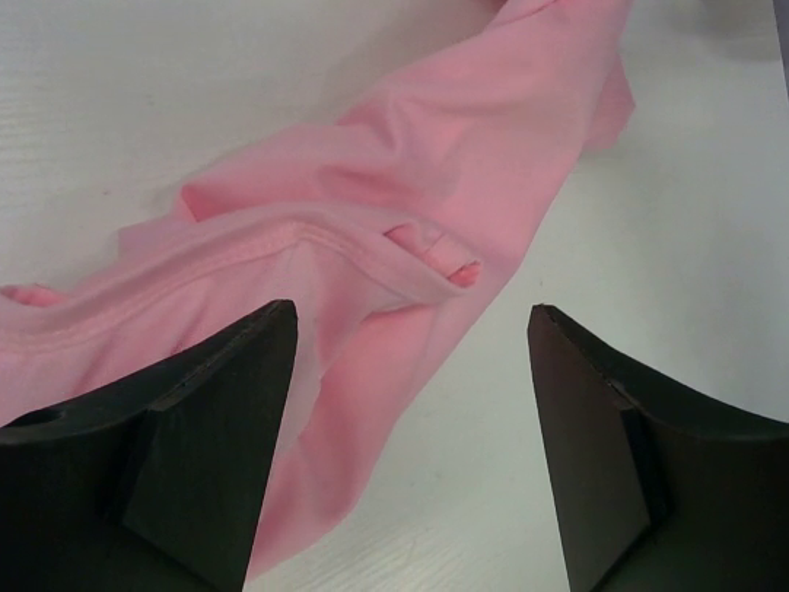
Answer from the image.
What forward advance puts the fingertips level with the pink cloth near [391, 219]? Give it in inches.

2.6

hmm, the pink cloth... left of my hand or right?

left

